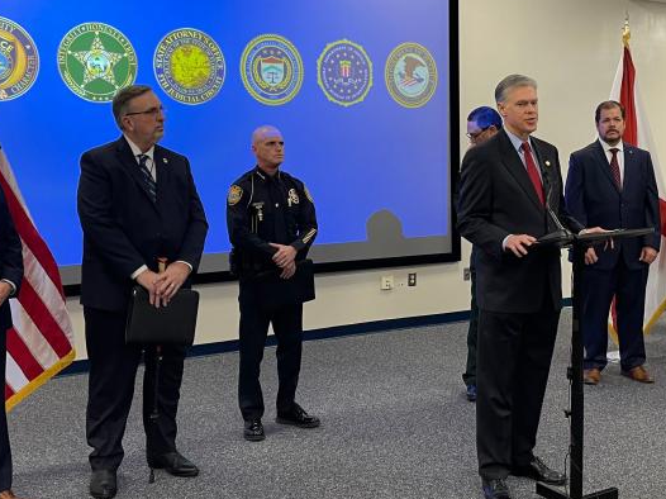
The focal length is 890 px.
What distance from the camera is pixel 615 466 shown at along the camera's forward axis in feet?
12.1

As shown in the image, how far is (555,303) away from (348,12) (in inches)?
143

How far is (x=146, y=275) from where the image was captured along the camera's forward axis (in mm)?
3459

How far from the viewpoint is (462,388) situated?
16.6 ft

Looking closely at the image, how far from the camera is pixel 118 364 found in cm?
361

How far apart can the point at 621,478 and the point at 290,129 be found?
344 centimetres

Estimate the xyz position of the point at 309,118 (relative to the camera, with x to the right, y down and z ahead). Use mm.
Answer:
(-159, -919, 6197)

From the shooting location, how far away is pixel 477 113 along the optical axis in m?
4.52

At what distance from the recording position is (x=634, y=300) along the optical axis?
5.17 metres

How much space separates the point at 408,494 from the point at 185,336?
1069mm

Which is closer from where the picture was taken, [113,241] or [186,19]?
[113,241]

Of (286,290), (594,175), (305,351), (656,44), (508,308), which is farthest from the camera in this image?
(656,44)

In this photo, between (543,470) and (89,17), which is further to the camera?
(89,17)

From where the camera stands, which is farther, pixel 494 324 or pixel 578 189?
pixel 578 189

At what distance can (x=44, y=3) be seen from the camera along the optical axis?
5.37 meters

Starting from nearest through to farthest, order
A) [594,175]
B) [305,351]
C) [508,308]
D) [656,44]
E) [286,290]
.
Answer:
[508,308]
[286,290]
[594,175]
[305,351]
[656,44]

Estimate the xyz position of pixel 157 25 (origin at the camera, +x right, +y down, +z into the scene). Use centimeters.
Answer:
(-111, -142, 569)

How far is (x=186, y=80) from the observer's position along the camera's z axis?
19.0 feet

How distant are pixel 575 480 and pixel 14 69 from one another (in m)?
3.93

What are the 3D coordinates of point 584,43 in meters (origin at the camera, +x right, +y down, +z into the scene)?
(2.16, -1.77, 7.41)

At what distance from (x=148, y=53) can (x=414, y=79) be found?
1993 mm

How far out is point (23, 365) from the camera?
3870 mm

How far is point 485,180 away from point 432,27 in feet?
12.1
